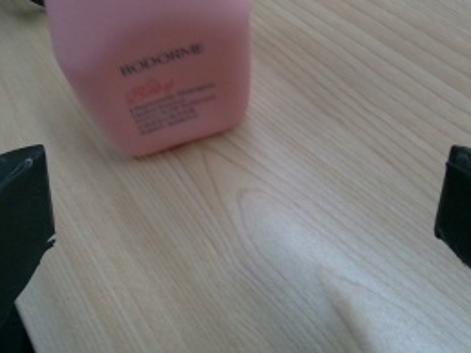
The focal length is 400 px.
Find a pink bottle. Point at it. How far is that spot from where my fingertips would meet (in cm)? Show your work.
Where the fingertips would meet: at (238, 158), depth ≈ 11.2 cm
Pink bottle: at (146, 35), depth ≈ 12.8 cm
Ahead = object depth - fingertip depth = 12.8 - 11.2 = 1.6 cm
Right of the fingertips ≈ -2.8 cm
Down from the fingertips ≈ -3.8 cm
Straight-line distance = sqrt(ahead^2 + right^2 + down^2) = sqrt(1.6^2 + (-2.8)^2 + (-3.8)^2) = 5.0 cm
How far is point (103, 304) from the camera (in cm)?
15.3
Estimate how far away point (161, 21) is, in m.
0.126
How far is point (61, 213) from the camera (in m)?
0.176
